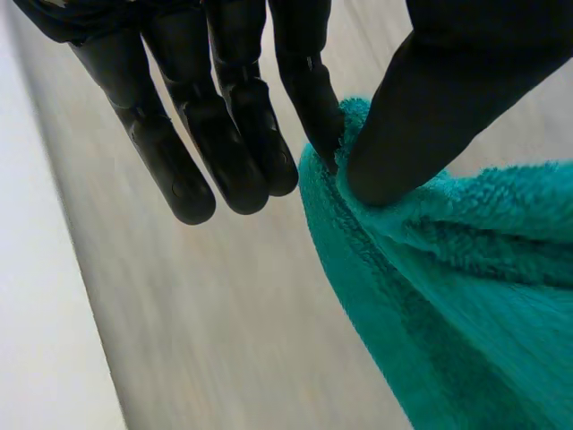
Operator: Range to point x=205, y=365? In millimetres, please.
Robot: 480
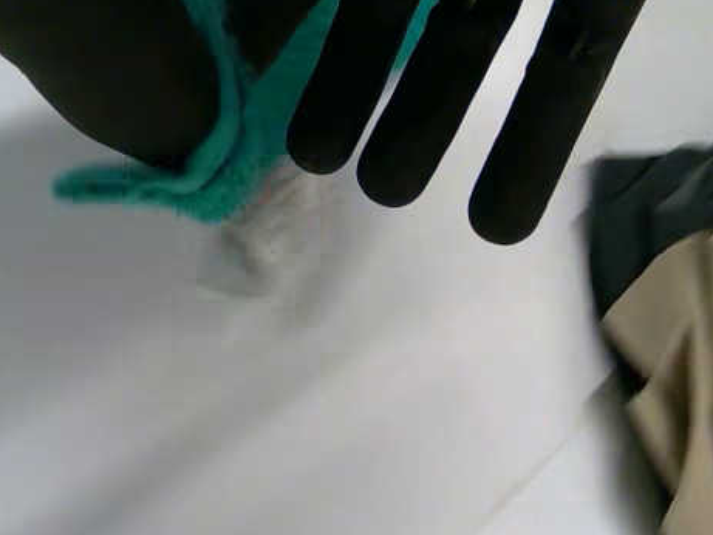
Operator: Range to point x=276, y=258? In millimetres, please.
Robot: 235
